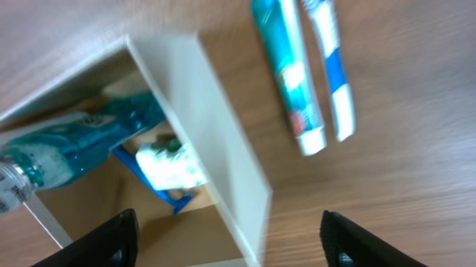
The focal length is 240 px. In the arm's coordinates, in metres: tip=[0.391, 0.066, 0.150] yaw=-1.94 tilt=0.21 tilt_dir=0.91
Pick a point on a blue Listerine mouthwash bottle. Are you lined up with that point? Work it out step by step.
Blue Listerine mouthwash bottle: pixel (47, 158)
Spot straight below the gripper: (268, 111)
Offset right in the image ≈ -0.122 m
Offset up in the image ≈ 0.000 m
Image right, in the arm's axes = (cos(yaw), sin(yaw)) = (cos(-1.94), sin(-1.94)) = (-0.361, -0.933)
Image up, in the arm's axes = (-sin(yaw), cos(yaw)) = (0.933, -0.361)
Move = offset right * image right + offset up * image up = -0.122 * (-0.361, -0.933) + 0.000 * (0.933, -0.361) = (0.044, 0.114) m
Target = tip + move = (0.391, 0.066) + (0.044, 0.114) = (0.435, 0.180) m
Distance to move = sqrt(0.044^2 + 0.114^2) = 0.122 m
Lined up (within 0.02 m)? 0.122 >= 0.02, so no
